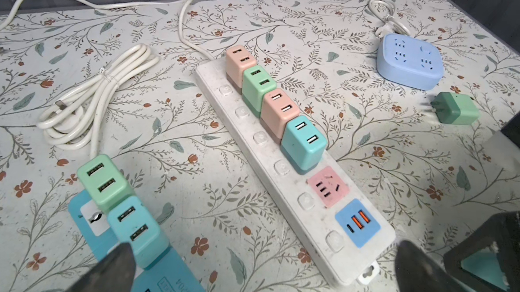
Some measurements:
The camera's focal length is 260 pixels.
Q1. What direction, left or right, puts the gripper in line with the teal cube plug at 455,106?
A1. Going by the photo, right.

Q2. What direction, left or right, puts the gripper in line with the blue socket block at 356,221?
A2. Going by the photo, right.

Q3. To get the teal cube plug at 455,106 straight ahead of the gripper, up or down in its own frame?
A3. In the gripper's own frame, pointing straight at the teal cube plug at 455,106 requires the gripper to move down.

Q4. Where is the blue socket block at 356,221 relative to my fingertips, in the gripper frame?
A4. Move 9 centimeters right, 12 centimeters down and 12 centimeters forward.

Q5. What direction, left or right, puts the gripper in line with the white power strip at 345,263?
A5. Going by the photo, right.

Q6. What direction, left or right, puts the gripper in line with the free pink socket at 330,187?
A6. Going by the photo, right.

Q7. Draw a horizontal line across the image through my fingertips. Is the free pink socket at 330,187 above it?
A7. Yes.

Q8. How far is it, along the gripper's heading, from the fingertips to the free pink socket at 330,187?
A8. I'd say 15 centimeters.

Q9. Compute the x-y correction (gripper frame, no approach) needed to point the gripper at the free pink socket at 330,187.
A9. Aligning the claw with the free pink socket at 330,187 in gripper coordinates takes 7 centimeters right and 11 centimeters down.

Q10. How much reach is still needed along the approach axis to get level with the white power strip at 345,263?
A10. 9 centimeters forward.

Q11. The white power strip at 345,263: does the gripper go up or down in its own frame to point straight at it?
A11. It's down.

